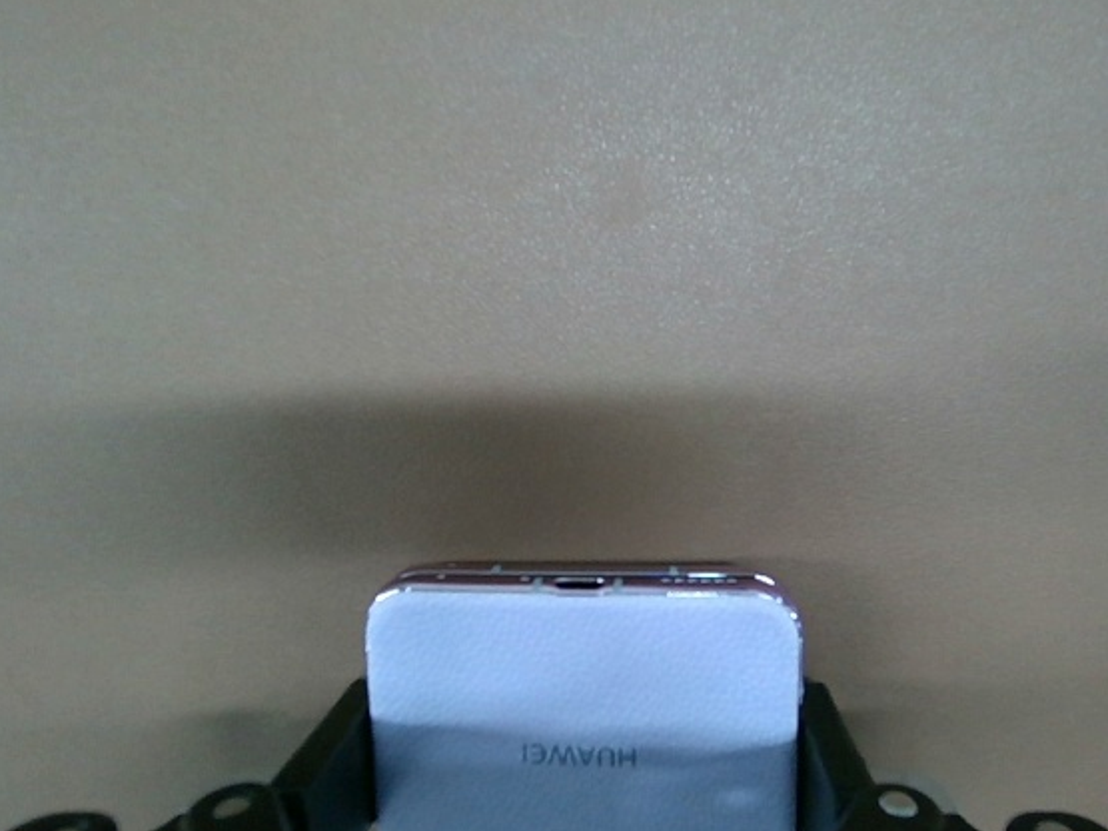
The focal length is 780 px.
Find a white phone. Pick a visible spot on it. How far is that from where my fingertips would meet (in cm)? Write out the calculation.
Where the fingertips would meet: at (588, 708), depth ≈ 16.4 cm
White phone: at (587, 722), depth ≈ 12.7 cm
Forward = object depth - fingertip depth = 12.7 - 16.4 = -3.7 cm
Right of the fingertips ≈ 0.2 cm
Down from the fingertips ≈ -1.2 cm
Distance = √(forward² + right² + down²) = √((-3.7)² + 0.2² + (-1.2)²) = 3.9 cm
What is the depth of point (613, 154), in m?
0.136
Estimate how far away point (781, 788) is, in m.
0.129
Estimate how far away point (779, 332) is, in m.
0.140
